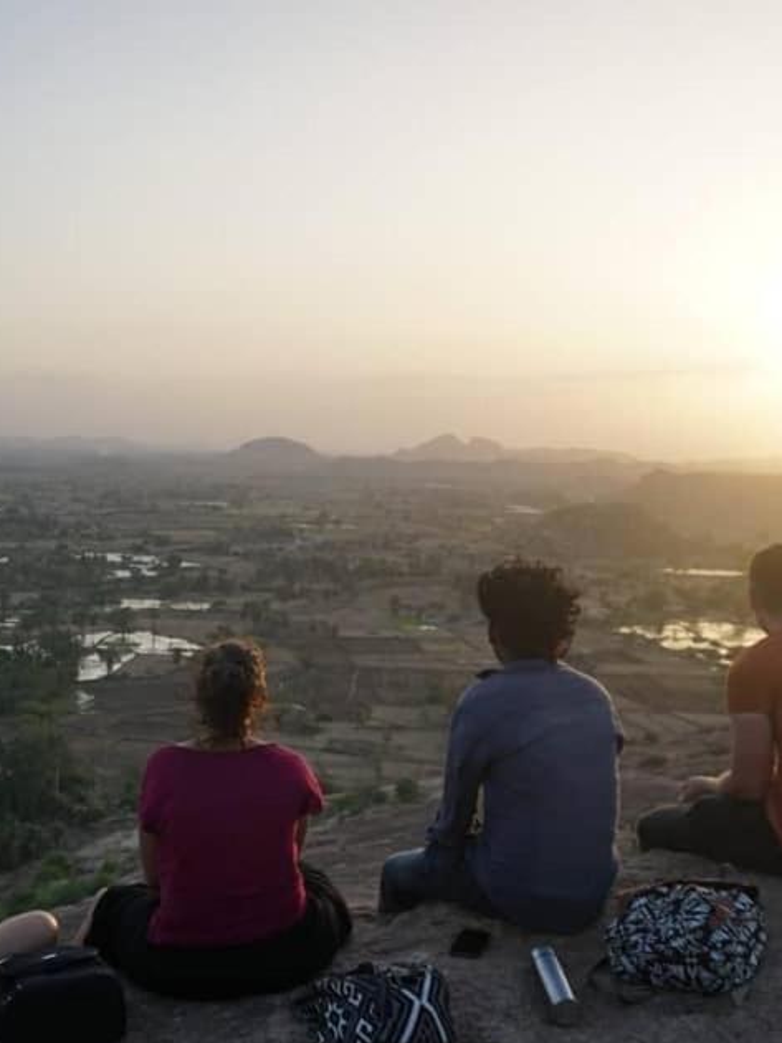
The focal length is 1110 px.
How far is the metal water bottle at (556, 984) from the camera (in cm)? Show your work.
Endpoints: (541, 945), (568, 1022)
True span ≈ 33.8 cm
Apparent span = √((568 - 541)² + (1022 - 945)²) = 82 px
Distance from the camera = focal length × true span / apparent span = 1110 × 33.8 / 82 = 457.5 cm
